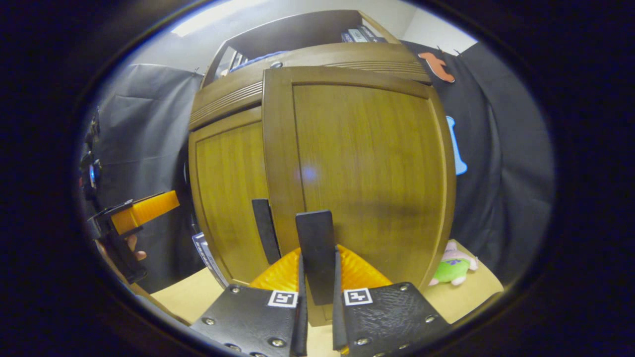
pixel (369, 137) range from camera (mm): 177
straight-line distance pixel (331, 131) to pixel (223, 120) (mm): 239
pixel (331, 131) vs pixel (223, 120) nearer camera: pixel (331, 131)
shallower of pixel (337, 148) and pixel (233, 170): pixel (337, 148)
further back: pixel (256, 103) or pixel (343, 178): pixel (256, 103)
